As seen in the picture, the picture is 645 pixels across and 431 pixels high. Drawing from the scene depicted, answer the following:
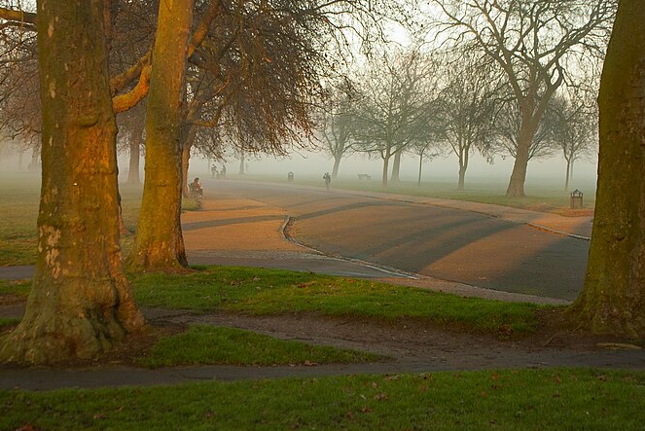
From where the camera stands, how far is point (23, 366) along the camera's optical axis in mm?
6210

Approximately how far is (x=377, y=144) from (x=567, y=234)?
41.5 metres

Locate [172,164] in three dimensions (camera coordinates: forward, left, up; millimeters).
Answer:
(11701, 2815, 950)

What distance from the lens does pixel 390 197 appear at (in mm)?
42625

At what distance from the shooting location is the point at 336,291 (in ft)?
35.2

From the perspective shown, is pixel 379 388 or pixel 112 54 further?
pixel 112 54

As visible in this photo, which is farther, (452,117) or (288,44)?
(452,117)

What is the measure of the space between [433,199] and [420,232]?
1802 centimetres

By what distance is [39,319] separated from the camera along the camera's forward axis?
21.7 feet

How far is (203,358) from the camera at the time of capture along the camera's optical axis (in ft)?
22.1

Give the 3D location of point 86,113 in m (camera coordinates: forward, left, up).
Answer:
(6.88, 2.62, 1.13)

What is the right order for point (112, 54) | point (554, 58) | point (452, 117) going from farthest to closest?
point (452, 117) > point (554, 58) > point (112, 54)

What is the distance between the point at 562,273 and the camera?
14.0 m

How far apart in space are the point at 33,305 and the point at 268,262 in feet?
27.6

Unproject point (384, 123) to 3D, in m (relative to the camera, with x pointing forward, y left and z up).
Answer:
(57.15, -5.67, 8.42)

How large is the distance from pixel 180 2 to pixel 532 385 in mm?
8883

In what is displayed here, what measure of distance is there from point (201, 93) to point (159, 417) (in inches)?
758

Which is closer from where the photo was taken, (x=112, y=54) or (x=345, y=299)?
(x=345, y=299)

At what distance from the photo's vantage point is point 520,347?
7.88 metres

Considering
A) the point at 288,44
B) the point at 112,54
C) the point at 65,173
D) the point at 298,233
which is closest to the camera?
the point at 65,173

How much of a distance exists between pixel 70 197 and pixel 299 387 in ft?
10.9

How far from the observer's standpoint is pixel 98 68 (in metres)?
7.00

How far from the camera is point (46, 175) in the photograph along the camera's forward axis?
22.5 ft
